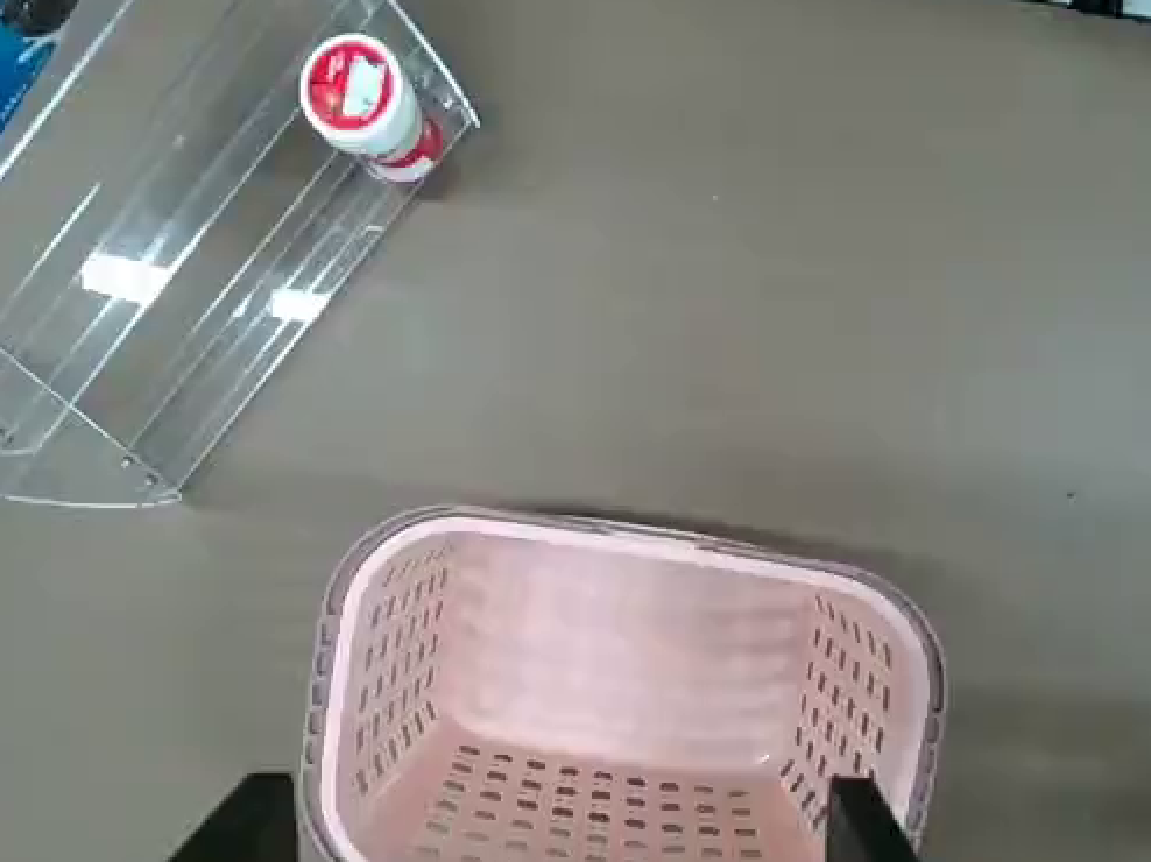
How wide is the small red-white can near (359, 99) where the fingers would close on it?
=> ~2.0 in
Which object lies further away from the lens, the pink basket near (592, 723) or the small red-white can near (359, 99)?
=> the pink basket
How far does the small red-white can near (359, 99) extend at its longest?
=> ~3.3 in
